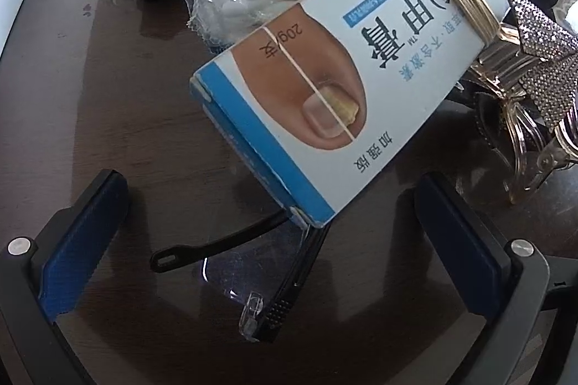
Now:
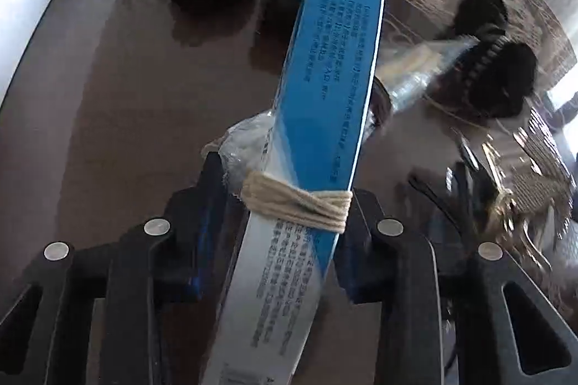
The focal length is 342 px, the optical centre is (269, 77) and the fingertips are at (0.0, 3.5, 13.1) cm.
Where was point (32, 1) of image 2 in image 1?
out of view
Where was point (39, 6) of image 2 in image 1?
[0, 36]
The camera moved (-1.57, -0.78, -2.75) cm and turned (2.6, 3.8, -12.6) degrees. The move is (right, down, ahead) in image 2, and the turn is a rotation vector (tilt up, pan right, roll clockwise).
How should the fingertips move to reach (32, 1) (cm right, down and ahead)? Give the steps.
Match in image 1: out of view, so can't triangulate
Depth ≈ 15.9 cm
Right of the camera ≈ -13.6 cm
Down from the camera ≈ -4.4 cm
Offset = (right, down, depth) - fingertips = (-13.6, -4.4, 15.9) - (0.0, 3.5, 13.1) = (-13.6, -7.9, 2.8) cm
Is that point where the fingertips would close? no
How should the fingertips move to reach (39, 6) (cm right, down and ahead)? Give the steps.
Match in image 1: (0, 36)
Lens distortion: too large to triangulate
Depth ≈ 16.8 cm
Right of the camera ≈ -13.8 cm
Down from the camera ≈ -4.3 cm
Offset = (right, down, depth) - fingertips = (-13.8, -4.3, 16.8) - (0.0, 3.5, 13.1) = (-13.8, -7.8, 3.7) cm
Is that point where the fingertips would close? no
